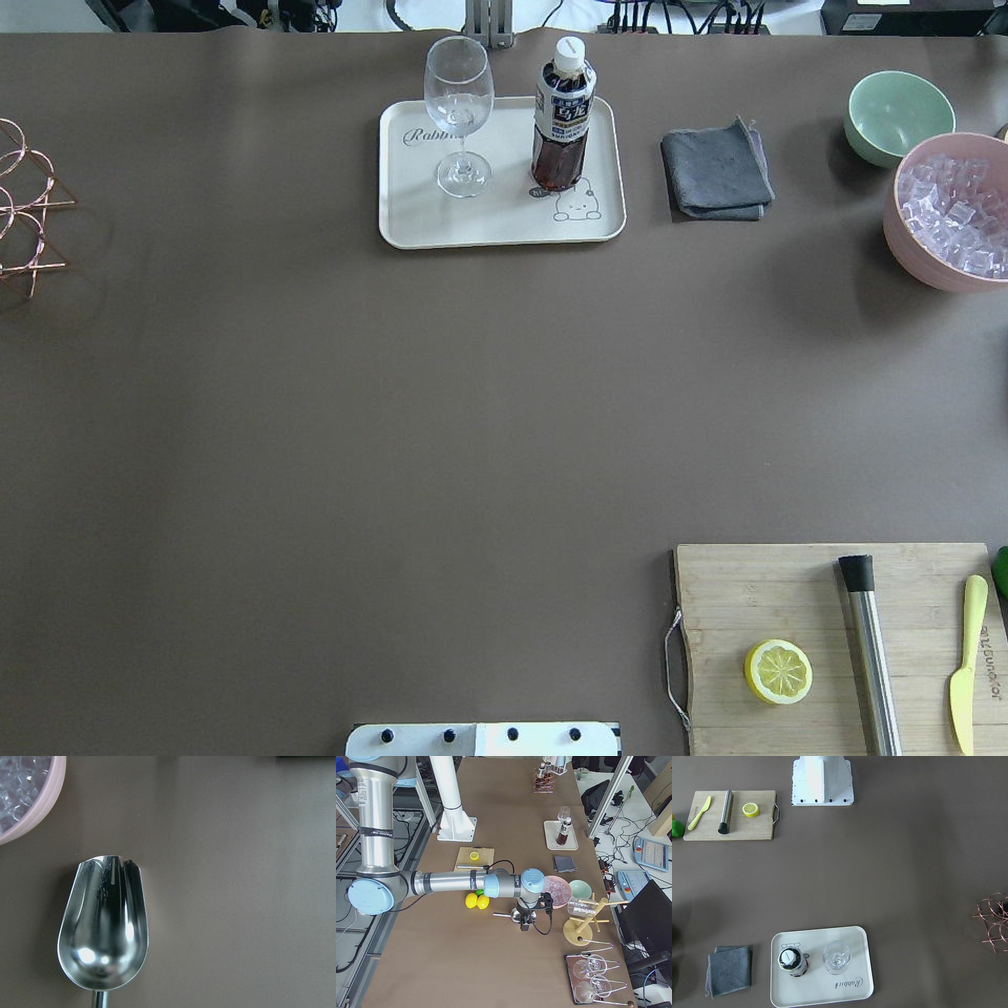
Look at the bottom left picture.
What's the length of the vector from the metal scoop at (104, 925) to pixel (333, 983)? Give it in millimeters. 289 mm
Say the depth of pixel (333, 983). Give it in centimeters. 33.6 cm
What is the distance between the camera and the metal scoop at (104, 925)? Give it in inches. 12.2 in
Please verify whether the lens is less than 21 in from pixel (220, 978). yes
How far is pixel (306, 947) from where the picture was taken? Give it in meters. 0.334 m
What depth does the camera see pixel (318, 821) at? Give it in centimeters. 32.5 cm
